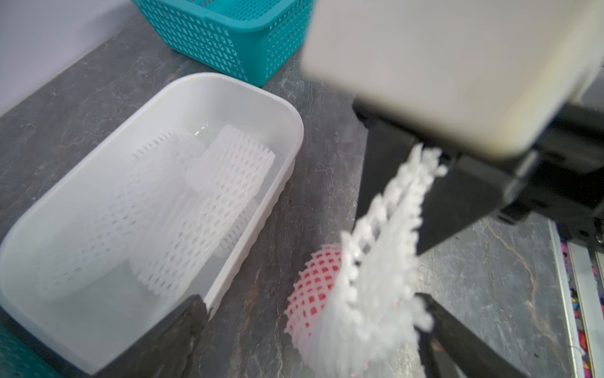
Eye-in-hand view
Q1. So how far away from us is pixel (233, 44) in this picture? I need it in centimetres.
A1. 25.8 cm

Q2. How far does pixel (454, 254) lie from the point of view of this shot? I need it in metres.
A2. 0.234 m

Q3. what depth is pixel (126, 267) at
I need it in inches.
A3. 8.1 in

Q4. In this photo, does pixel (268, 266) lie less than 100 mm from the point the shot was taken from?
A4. No

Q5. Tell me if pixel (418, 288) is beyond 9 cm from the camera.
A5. Yes

